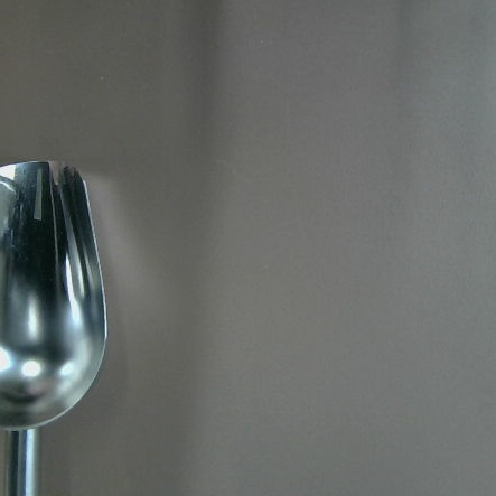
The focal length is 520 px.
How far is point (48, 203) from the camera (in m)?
0.294
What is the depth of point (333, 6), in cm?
29.3
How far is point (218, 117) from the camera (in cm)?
30.1
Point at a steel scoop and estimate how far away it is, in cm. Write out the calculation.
Pixel: (19, 336)
Endpoints: (0, 428), (54, 163)
Size in pixels = sqrt((54 - 0)^2 + (428 - 163)^2) = 270 px
Actual size: about 14.7 cm
Distance = focal length * actual size / size in pixels = 520 * 14.7 / 270 = 28.3 cm
